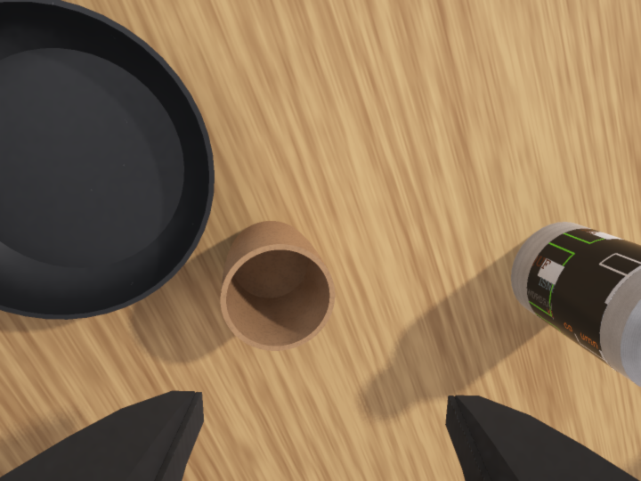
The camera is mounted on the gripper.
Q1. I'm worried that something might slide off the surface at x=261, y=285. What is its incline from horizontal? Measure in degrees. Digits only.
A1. 0

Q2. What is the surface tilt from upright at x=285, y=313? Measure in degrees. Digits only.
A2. 3

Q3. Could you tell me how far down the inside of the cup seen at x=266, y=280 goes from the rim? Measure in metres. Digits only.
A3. 0.046

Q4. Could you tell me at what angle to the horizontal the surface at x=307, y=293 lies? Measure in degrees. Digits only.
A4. 87

